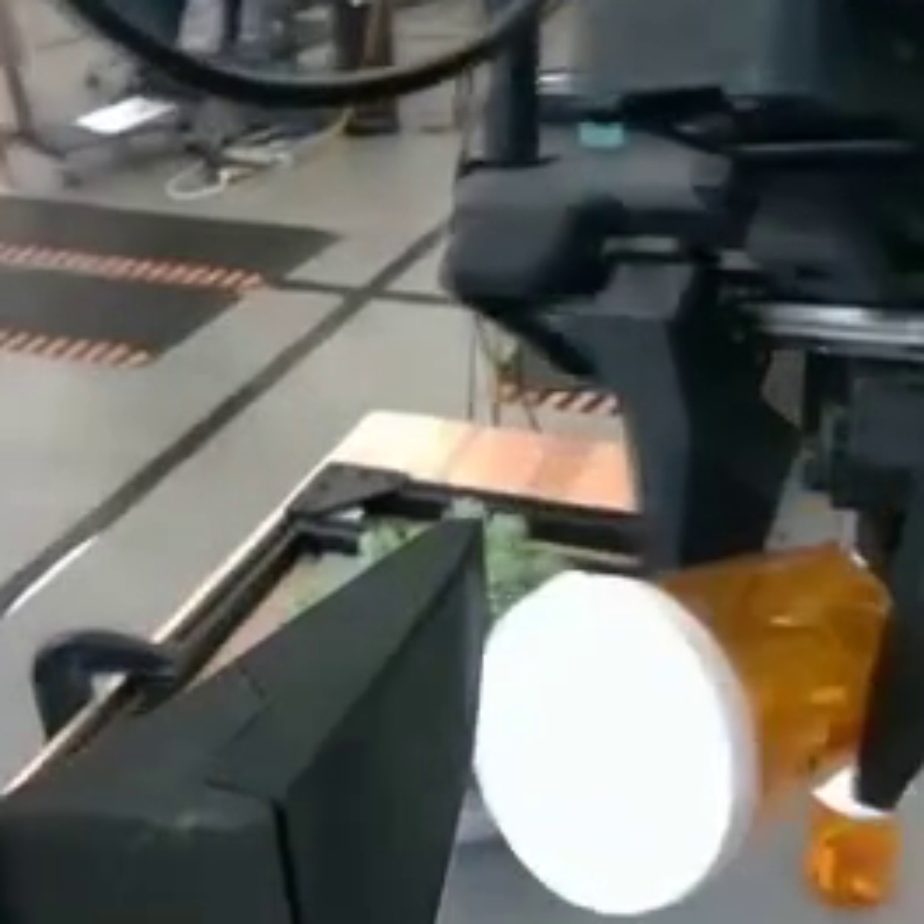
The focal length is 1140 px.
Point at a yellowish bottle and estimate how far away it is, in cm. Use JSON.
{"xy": [677, 687], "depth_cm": 14.7}
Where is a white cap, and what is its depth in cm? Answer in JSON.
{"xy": [614, 757], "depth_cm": 15.2}
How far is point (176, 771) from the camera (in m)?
0.06
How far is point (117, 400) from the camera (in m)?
2.65
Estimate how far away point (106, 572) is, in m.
2.07
